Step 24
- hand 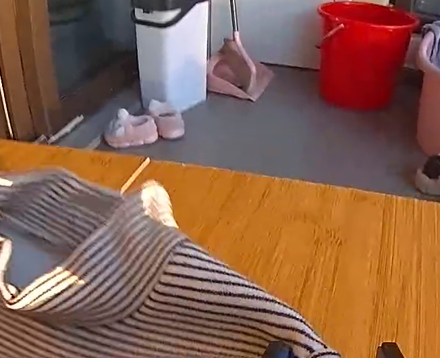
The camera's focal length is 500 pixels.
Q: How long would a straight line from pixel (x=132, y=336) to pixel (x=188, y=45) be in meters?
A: Best guess: 1.46 meters.
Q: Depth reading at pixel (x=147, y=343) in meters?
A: 0.16 meters or so.
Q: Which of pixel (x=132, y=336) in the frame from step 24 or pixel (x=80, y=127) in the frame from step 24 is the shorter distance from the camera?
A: That would be pixel (x=132, y=336) in the frame from step 24.
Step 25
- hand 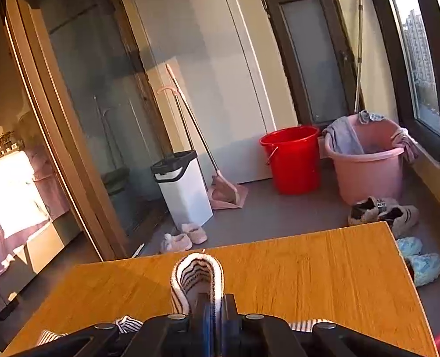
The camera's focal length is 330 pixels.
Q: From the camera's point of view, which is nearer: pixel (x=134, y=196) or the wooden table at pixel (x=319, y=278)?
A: Closer: the wooden table at pixel (x=319, y=278)
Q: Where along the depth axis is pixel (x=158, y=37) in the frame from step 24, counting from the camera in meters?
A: The depth is 1.46 meters.
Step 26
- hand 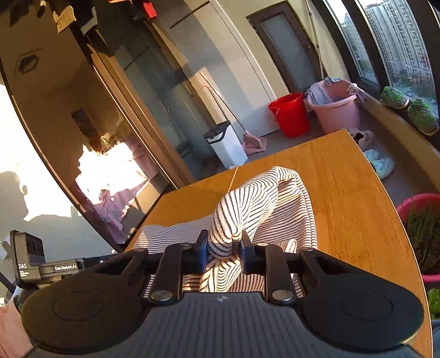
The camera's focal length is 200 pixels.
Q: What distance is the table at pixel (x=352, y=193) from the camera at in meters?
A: About 0.23 meters.
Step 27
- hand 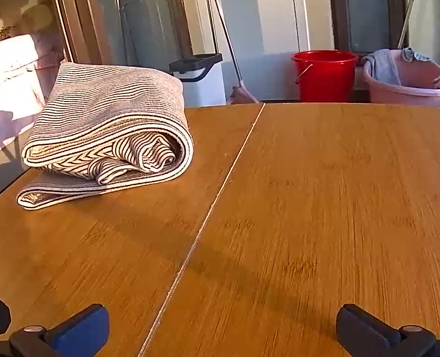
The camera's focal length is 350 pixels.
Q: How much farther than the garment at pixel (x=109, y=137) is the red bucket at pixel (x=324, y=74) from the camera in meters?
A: The red bucket at pixel (x=324, y=74) is 1.28 meters farther back.
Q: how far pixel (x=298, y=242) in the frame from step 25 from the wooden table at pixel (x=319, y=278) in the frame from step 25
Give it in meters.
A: Close to 0.09 meters.
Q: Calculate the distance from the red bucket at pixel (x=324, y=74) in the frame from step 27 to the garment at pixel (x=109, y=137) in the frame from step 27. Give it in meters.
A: Just about 1.48 meters.
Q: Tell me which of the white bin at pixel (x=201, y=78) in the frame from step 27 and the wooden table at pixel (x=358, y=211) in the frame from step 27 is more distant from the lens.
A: The white bin is the farther one.
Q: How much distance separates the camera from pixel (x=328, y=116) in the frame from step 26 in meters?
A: 1.21 meters, roughly.
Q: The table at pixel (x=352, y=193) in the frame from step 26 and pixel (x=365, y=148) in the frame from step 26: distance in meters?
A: Roughly 1.04 meters in a straight line.
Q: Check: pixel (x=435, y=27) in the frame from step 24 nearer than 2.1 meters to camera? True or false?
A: True
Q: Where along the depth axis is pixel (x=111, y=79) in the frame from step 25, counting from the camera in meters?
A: About 1.96 meters.
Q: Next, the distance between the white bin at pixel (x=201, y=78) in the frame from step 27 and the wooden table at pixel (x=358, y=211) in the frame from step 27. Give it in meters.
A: ~1.41 meters
